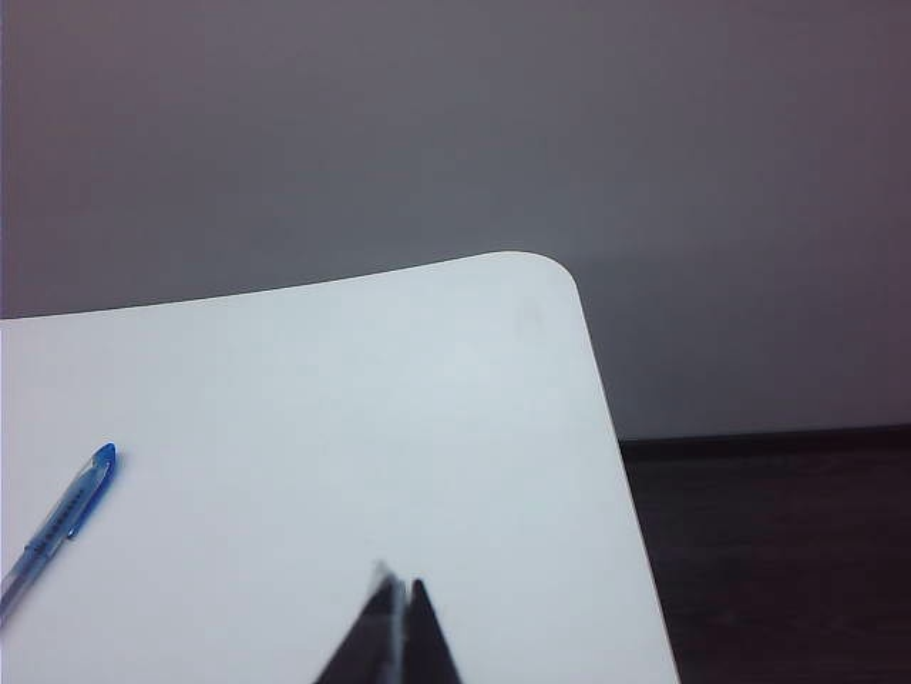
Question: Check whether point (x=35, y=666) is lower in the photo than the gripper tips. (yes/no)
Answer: Yes

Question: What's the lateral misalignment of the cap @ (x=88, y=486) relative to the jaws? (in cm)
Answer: Left by 19.2 cm

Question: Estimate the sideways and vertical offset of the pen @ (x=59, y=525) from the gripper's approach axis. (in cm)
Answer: Left by 19.8 cm; down by 16.8 cm

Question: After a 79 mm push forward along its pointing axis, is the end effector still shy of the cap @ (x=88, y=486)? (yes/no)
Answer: Yes

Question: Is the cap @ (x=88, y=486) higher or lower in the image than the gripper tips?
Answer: Higher

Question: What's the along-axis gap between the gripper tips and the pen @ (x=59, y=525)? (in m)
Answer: Around 0.163 m

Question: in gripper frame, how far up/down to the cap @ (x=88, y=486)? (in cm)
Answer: Down by 16.2 cm

